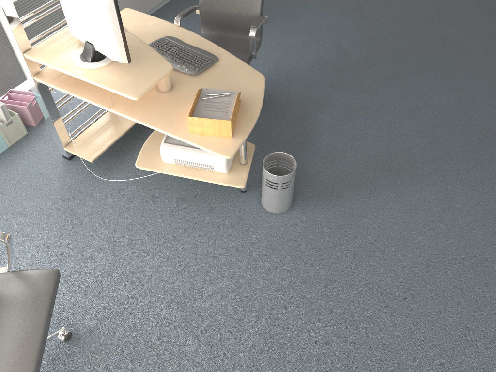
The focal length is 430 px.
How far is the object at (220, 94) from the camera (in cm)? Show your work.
Edge pixels: (204, 95), (233, 93)
Physical span ≈ 15.9 cm
Span in the image = √((233 − 204)² + (95 − 93)²) = 29 px
Depth = focal length × physical span ÷ span in the image = 430 × 15.9 ÷ 29 = 235.8 cm
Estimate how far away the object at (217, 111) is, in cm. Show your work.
Edge pixels: (192, 106), (239, 106)
Physical span ≈ 25.1 cm
Span in the image = 239 − 192 = 47 px
Depth = focal length × physical span ÷ span in the image = 430 × 25.1 ÷ 47 = 229.6 cm
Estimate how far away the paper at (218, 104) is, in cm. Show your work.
Edge pixels: (192, 115), (239, 92)
Physical span ≈ 28.0 cm
Span in the image = √((239 − 192)² + (115 − 92)²) = 52 px
Depth = focal length × physical span ÷ span in the image = 430 × 28.0 ÷ 52 = 231.5 cm
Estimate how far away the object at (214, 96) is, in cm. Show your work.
Edge pixels: (200, 98), (232, 93)
Physical span ≈ 17.5 cm
Span in the image = √((232 − 200)² + (98 − 93)²) = 32 px
Depth = focal length × physical span ÷ span in the image = 430 × 17.5 ÷ 32 = 235.2 cm
